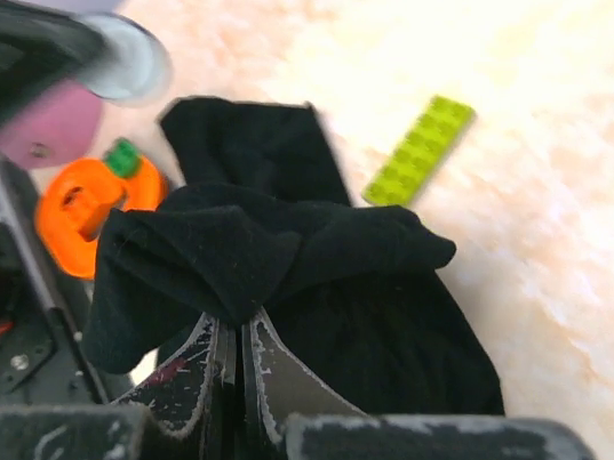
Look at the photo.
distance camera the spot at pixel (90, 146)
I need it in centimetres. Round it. ~53 cm
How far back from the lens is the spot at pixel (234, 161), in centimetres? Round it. ~43 cm
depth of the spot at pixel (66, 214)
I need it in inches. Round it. ~18 in
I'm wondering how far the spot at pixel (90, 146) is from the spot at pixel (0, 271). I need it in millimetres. ~166 mm
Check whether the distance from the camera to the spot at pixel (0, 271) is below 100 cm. yes
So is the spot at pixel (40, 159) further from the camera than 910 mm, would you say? no
